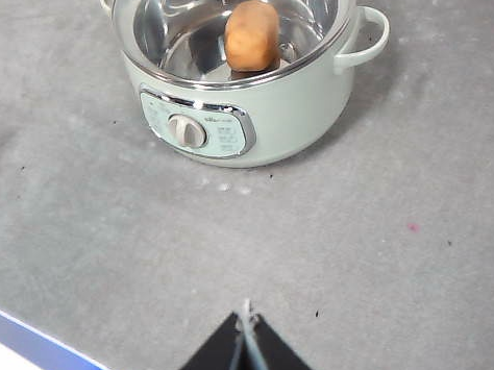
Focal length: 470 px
**Now determine: the lid near [168, 24] or the knob near [186, 129], which is farther from the camera? Reply in plain English.**
The lid is deeper.

**Estimate how far from the lens the pot near [225, 118] is. Reply in plain English.**
I'd estimate 43.0 cm.

**Looking at this picture, how long is the knob near [186, 129]? Reply in plain English.**
Somewhere around 4.0 cm.

**How far do you reckon the knob near [186, 129] is from the pot near [225, 118]? Reply in plain English.**
Somewhere around 4.2 cm.

